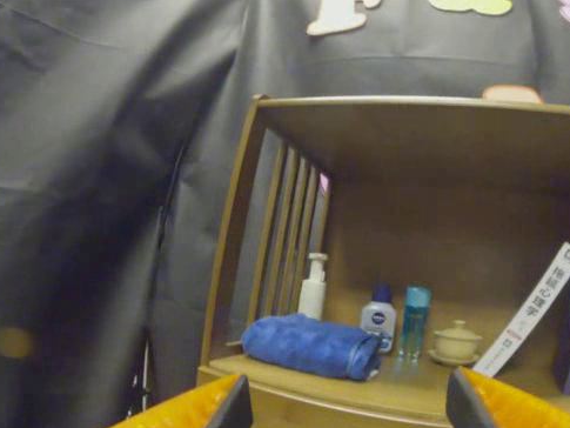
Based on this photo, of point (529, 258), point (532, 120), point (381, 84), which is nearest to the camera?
point (532, 120)

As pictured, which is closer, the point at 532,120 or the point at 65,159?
the point at 532,120

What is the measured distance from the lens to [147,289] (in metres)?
0.821

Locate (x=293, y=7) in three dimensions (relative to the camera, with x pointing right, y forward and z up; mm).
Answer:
(-6, 1137, 803)

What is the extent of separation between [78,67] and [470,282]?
941mm

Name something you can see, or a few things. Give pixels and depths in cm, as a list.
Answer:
- small wooden cabinet (413, 356): 58.4 cm
- white pump bottle (312, 287): 66.6 cm
- rolled blue towel (312, 347): 45.0 cm
- lidded ceramic cup (457, 341): 53.4 cm

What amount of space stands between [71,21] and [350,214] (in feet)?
2.678

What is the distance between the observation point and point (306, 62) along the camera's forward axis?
40.84 inches

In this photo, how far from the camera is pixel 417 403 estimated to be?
0.357 metres

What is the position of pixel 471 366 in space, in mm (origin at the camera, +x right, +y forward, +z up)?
(296, 528, -287)

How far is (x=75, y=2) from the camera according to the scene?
0.662m

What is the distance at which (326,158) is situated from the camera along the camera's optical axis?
682 mm

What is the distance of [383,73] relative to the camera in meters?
0.926

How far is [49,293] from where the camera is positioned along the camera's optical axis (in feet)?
2.030

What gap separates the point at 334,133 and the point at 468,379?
48.6 centimetres

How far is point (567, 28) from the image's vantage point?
75.2cm

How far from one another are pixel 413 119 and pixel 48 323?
29.32 inches

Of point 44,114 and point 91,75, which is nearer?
point 44,114
